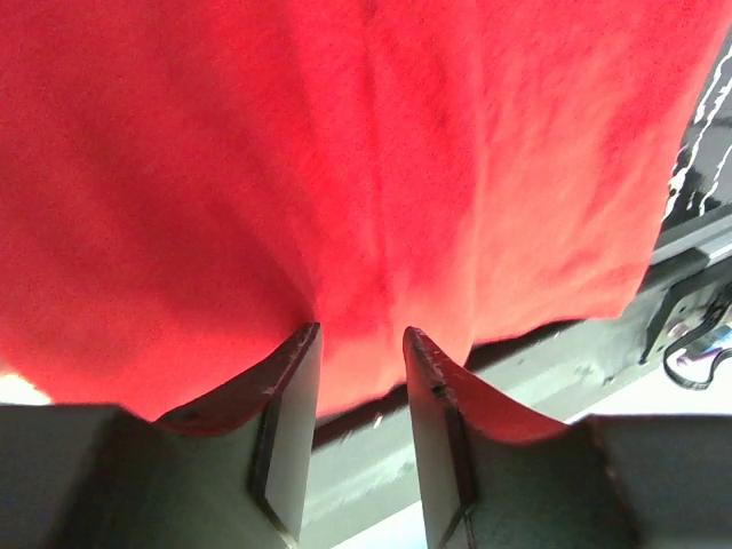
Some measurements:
### Find the depth of the point at (703, 363).
Options: 12.7 inches | 7.8 inches
12.7 inches

### Estimate how far from the lens the point at (183, 161) is.
Options: 2.2 inches | 4.1 inches
4.1 inches

### What is the distance between the camera and the point at (220, 239)?
Options: 0.9 inches | 1.5 inches | 2.7 inches | 4.7 inches
4.7 inches

### Distance of the point at (703, 363) relative to the point at (126, 143)?
Options: 25.7 inches | 9.0 inches | 15.2 inches
15.2 inches

